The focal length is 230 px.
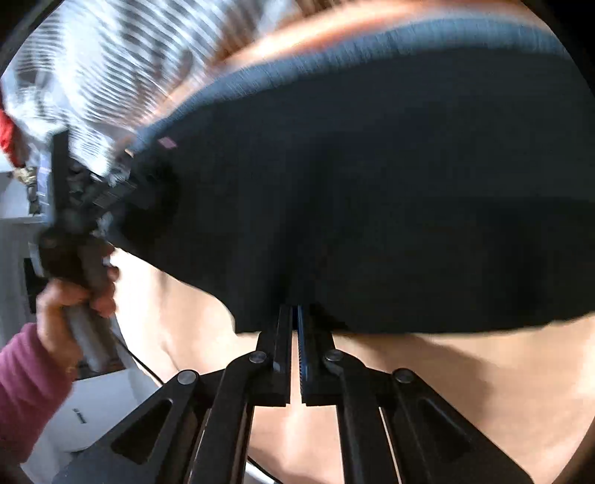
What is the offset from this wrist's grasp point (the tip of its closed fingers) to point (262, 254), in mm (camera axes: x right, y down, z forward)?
(-21, -36, 16)

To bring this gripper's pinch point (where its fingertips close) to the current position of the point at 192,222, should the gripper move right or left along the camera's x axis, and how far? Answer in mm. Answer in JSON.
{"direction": "left", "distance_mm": 89}

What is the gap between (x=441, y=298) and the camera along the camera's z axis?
0.323 feet

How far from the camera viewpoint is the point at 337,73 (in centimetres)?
12.6

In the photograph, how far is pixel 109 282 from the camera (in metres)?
0.184

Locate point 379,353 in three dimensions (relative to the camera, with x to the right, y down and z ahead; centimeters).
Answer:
(4.9, 5.7, 11.5)

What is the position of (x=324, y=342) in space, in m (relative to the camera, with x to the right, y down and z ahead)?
(0.013, 0.037, 0.089)

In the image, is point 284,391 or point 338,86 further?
point 338,86

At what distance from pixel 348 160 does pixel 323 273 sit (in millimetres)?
68

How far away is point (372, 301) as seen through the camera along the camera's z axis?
0.115 meters

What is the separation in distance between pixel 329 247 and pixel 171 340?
0.198m

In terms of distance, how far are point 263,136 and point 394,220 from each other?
0.367 feet

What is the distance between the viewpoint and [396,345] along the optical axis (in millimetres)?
111

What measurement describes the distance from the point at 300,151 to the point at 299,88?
0.060 meters

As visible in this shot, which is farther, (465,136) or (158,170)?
(158,170)

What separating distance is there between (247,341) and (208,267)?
0.065 metres

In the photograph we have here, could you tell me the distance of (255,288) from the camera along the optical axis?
14.6cm

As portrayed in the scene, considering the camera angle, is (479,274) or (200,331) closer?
(479,274)

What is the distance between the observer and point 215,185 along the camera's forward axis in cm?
17.6

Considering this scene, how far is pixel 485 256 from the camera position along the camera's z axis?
0.285 feet

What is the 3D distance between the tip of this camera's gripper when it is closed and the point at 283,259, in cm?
3.5

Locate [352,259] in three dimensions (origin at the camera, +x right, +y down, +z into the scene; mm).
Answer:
(32, 3, 121)

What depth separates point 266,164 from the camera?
151 mm

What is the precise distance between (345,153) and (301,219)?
0.048 metres

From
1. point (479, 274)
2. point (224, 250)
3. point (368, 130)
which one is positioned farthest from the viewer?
point (224, 250)

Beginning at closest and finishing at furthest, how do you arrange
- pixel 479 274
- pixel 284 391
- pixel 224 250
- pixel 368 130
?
pixel 284 391
pixel 479 274
pixel 368 130
pixel 224 250

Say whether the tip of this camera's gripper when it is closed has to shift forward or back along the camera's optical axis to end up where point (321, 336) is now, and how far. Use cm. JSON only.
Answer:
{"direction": "back", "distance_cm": 3.6}
